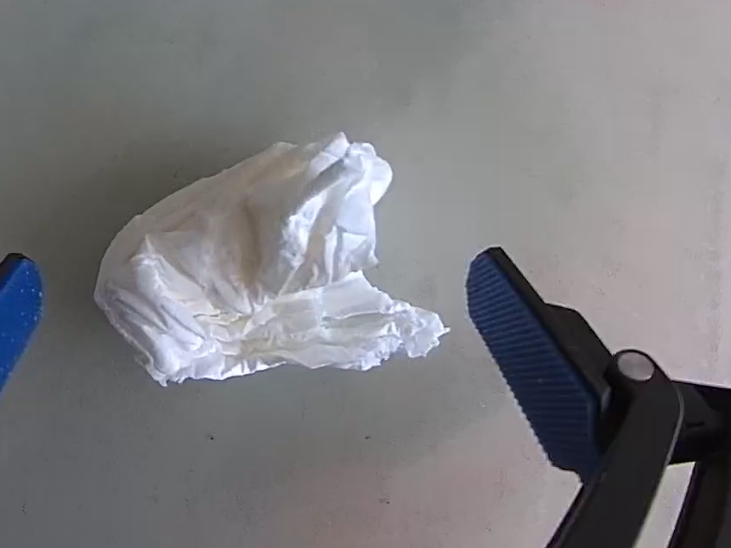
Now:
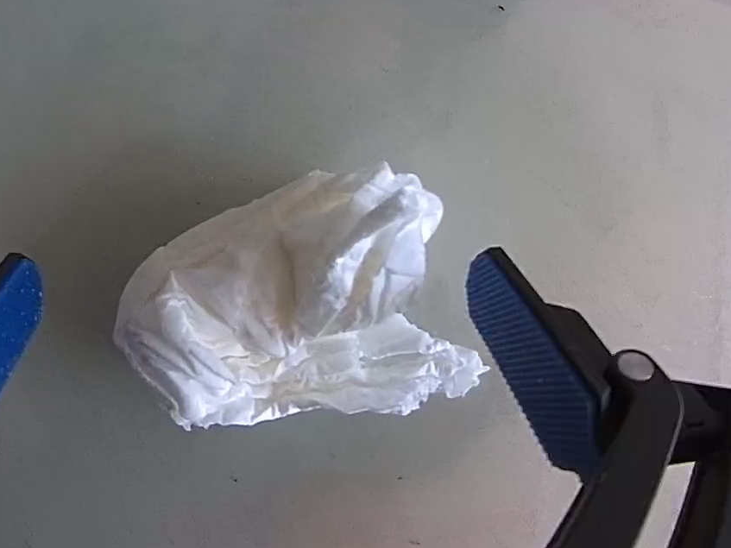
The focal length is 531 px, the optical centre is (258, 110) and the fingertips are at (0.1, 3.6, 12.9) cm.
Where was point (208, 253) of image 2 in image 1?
[180, 218]
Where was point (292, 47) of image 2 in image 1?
[265, 31]
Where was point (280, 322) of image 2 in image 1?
[245, 280]
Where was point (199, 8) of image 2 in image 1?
out of view
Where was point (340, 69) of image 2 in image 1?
[310, 51]
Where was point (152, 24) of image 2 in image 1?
[134, 12]
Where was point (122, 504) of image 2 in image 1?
[106, 466]
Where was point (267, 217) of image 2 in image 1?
[234, 184]
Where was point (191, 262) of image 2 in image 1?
[165, 227]
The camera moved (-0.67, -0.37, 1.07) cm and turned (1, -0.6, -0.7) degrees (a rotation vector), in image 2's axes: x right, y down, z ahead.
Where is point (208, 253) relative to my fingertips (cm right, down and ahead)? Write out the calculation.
Same point in image 1: (180, 218)
Lens distortion: small
With the camera's turn undone = (180, 218) rotated by (-1, 0.6, 0.7) degrees = (184, 227)
Parallax in y = 227 - 253 = -26 px
Pixels from centre = 227 - 110 = 117 px
Depth = (focal length * move down - pixels from centre * move ahead) / parallax = (531 * (-0.37) - 117 * 1.07) / (-26) = (-196.47 - 125.19) / (-26) = -321.66 / (-26) = 12.4 cm
Right of the camera = (x - centre x) * depth / focal length = (208 - 258) * 12.4 / 531 = -1.2 cm
Down from the camera = (y - centre y) * depth / focal length = (253 - 110) * 12.4 / 531 = 3.3 cm
From the fingertips = (right, down, depth) - fingertips = (-1.2, 3.3, 12.4) - (0.1, 3.6, 12.9) = (-1.3, -0.3, -0.5) cm
Between the fingers? yes
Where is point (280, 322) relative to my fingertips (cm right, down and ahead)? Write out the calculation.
Same point in image 1: (245, 280)
Lens distortion: small
With the camera's turn undone = (245, 280) rotated by (-1, 0.6, 0.7) degrees = (248, 290)
Parallax in x = 248 - 280 = -32 px
Pixels from centre = 248 - 258 = -10 px
Depth = (focal length * move right - pixels from centre * move ahead) / parallax = (531 * (-0.67) - (-10) * 1.07) / (-32) = (-355.77 - (-10.7)) / (-32) = -345.07 / (-32) = 10.8 cm
Right of the camera ~ 0.5 cm
Down from the camera ~ 4.6 cm
From the fingertips = (right, down, depth) - fingertips = (0.5, 4.6, 10.8) - (0.1, 3.6, 12.9) = (0.4, 1.0, -2.1) cm
Between the fingers? yes
